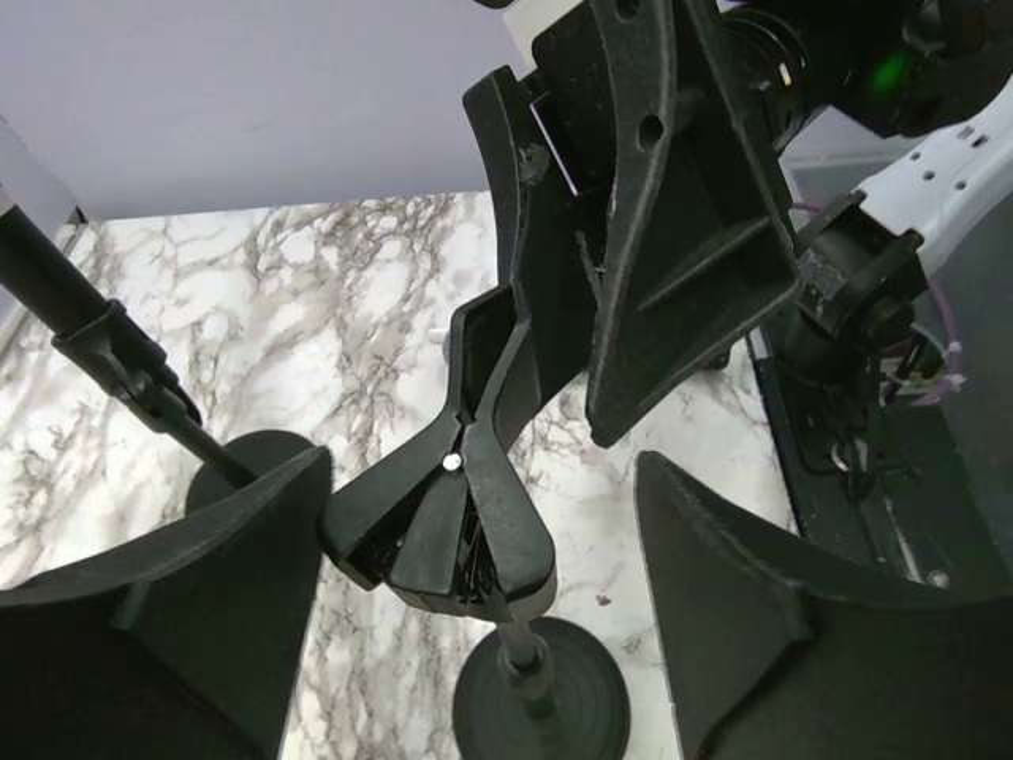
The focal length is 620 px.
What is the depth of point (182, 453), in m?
0.522
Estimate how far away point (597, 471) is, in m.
0.478
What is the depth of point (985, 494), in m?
0.434
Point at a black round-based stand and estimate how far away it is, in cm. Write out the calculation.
Pixel: (581, 716)
Edges: (456, 688), (626, 688)
Size in pixels = 626 − 456 = 170 px
True size ≈ 10.5 cm
Distance from the camera = focal length × true size ÷ size in pixels = 620 × 10.5 ÷ 170 = 38.3 cm
